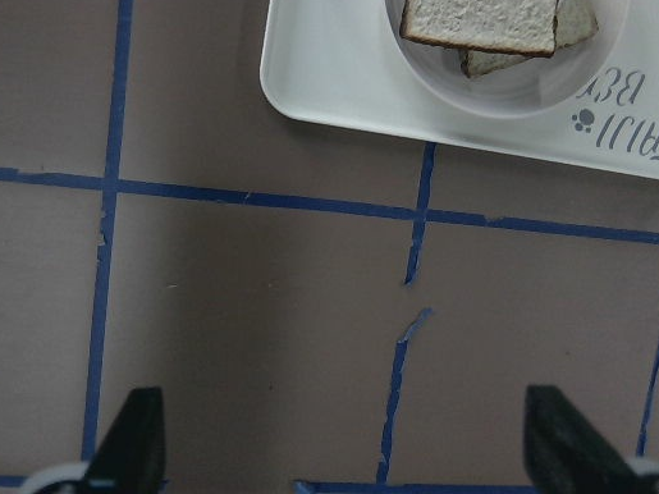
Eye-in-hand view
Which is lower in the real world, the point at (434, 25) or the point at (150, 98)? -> The point at (150, 98).
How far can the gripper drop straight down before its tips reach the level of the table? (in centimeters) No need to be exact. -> 30 centimetres.
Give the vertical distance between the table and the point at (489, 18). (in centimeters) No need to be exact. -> 3 centimetres.
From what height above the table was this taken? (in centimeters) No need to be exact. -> 44 centimetres.
